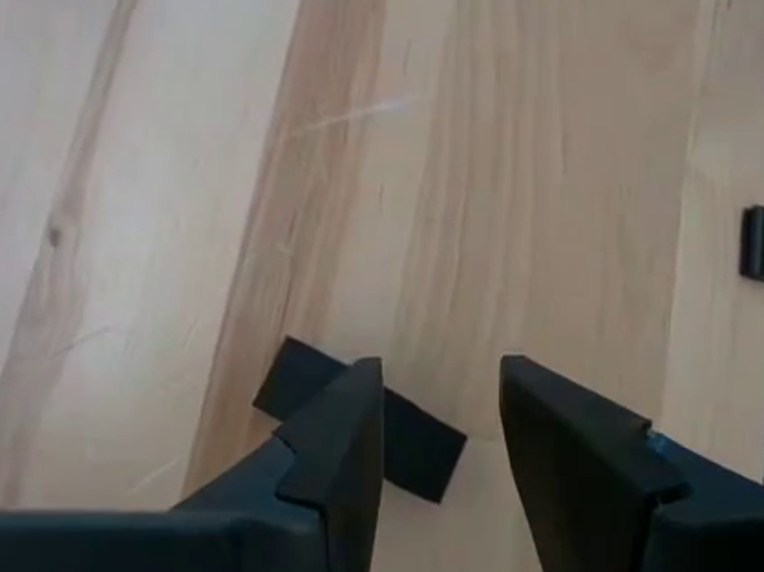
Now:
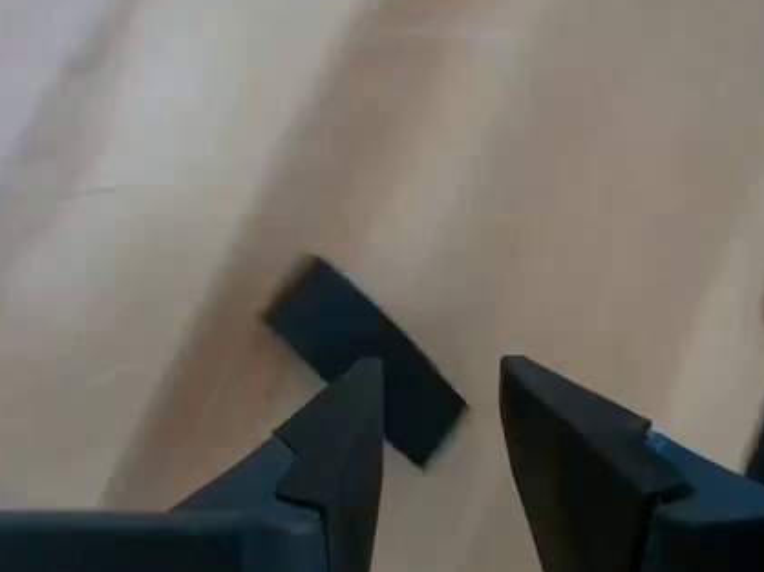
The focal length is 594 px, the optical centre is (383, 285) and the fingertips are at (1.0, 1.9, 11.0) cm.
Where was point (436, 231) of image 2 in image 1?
[395, 289]
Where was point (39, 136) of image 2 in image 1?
[35, 304]
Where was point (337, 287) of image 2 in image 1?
[310, 358]
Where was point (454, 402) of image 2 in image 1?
[455, 441]
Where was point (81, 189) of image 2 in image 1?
[79, 337]
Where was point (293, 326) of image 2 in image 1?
[281, 406]
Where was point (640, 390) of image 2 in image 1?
[633, 399]
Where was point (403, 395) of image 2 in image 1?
[401, 438]
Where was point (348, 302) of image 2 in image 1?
[324, 373]
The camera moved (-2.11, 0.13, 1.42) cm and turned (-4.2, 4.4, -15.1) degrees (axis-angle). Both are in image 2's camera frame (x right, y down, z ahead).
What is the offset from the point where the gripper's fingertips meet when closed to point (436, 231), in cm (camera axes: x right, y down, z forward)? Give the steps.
Same point in image 1: (395, 289)
Lens distortion: small
Corrected for the turn = (395, 289) rotated by (4.2, -4.4, 15.1) degrees = (354, 243)
Shift in x = 354 - 436 = -82 px
Pixels from centre = 354 - 383 = -29 px
Depth = (focal length * move right - pixels from centre * move ahead) / shift = (594 * (-2.11) - (-29) * 1.42) / (-82) = (-1253.34 - (-41.18)) / (-82) = -1212.16 / (-82) = 14.8 cm
Right of the camera = (x - centre x) * depth / focal length = (436 - 383) * 14.8 / 594 = 1.3 cm
Down from the camera = (y - centre y) * depth / focal length = (231 - 285) * 14.8 / 594 = -1.3 cm
Offset = (right, down, depth) - fingertips = (1.3, -1.3, 14.8) - (1.0, 1.9, 11.0) = (0.3, -3.2, 3.8) cm
Is that point where the fingertips would close? no
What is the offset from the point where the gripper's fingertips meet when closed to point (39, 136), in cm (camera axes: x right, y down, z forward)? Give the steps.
Same point in image 1: (35, 304)
Lens distortion: small
Corrected for the turn = (35, 304) rotated by (4.2, -4.4, 15.1) degrees = (-18, 158)
Shift in x = -18 - 39 = -57 px
Pixels from centre = -18 - 383 = -401 px
Depth = (focal length * move right - pixels from centre * move ahead) / shift = (594 * (-2.11) - (-401) * 1.42) / (-57) = (-1253.34 - (-569.42)) / (-57) = -683.92 / (-57) = 12.0 cm
Right of the camera = (x - centre x) * depth / focal length = (39 - 383) * 12.0 / 594 = -6.9 cm
Down from the camera = (y - centre y) * depth / focal length = (136 - 285) * 12.0 / 594 = -3.0 cm
Offset = (right, down, depth) - fingertips = (-6.9, -3.0, 12.0) - (1.0, 1.9, 11.0) = (-7.9, -4.9, 1.0) cm
Is that point where the fingertips would close? no
